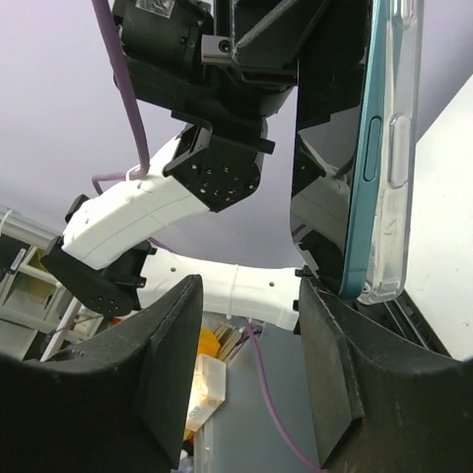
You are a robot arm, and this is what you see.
Question: How far are you from the phone at 361,54? Measure from the fingertips. I need it in centimeters.
Answer: ~8.7 centimeters.

